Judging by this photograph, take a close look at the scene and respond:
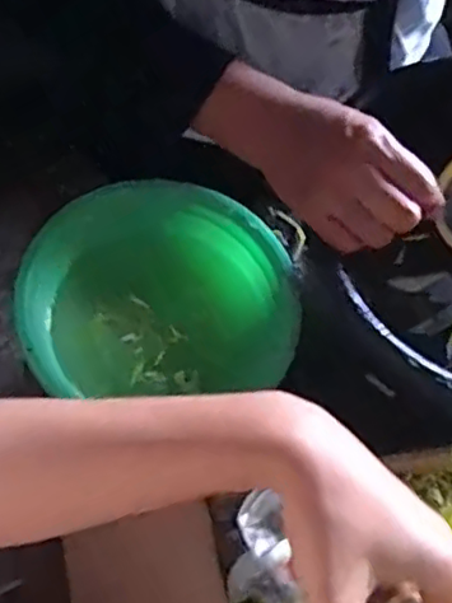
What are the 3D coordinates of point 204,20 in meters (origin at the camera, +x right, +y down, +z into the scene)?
(-0.017, -0.216, 0.556)

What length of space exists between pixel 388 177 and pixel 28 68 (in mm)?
912

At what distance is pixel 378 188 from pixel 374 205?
0.41 inches

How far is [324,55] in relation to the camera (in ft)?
1.952

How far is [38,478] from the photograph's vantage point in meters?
0.328

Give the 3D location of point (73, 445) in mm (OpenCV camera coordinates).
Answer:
(-67, 63, 320)

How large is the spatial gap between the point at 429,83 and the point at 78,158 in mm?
876

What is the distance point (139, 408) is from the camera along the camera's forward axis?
33.0cm

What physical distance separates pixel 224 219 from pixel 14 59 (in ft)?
2.379

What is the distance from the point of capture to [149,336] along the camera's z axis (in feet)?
2.177

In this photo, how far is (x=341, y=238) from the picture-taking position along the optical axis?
0.470m

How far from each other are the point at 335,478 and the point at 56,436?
118 millimetres

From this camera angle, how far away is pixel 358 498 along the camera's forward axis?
1.002ft

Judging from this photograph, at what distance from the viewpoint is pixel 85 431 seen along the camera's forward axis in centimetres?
31.9

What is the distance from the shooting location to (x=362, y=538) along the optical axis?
304 millimetres

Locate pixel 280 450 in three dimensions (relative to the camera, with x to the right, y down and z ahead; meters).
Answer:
(0.022, 0.061, 0.311)

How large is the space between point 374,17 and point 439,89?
8.6cm

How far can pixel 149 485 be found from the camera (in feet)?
1.070
